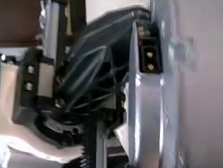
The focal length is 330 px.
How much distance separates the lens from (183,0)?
0.252ft

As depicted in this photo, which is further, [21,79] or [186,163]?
[21,79]

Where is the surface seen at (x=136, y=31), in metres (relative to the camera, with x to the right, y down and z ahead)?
(0.007, -0.014, 0.094)

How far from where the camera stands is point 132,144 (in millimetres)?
88

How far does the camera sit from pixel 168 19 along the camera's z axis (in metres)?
0.077

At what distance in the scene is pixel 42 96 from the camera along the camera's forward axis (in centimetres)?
16.7

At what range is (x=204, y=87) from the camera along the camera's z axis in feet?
0.222

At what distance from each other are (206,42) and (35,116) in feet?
0.389

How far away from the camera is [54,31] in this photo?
0.640 ft

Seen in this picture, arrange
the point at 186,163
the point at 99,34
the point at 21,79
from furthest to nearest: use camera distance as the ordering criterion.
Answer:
the point at 21,79 > the point at 99,34 > the point at 186,163

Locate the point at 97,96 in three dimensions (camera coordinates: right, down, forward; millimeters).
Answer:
(-6, 6, 149)

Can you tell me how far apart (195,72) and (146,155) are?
2.7cm

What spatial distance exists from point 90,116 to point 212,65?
0.111 meters

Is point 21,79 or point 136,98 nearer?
point 136,98

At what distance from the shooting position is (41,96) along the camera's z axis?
167 mm

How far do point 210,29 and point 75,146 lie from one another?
0.132m

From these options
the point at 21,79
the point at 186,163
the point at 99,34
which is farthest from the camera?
the point at 21,79

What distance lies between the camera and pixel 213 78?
68 millimetres

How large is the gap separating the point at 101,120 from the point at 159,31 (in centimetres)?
9.4

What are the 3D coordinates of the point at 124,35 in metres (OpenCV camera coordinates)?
(0.004, -0.015, 0.105)

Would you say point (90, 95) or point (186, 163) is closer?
point (186, 163)

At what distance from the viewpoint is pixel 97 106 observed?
16.6 centimetres

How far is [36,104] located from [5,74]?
0.025 metres
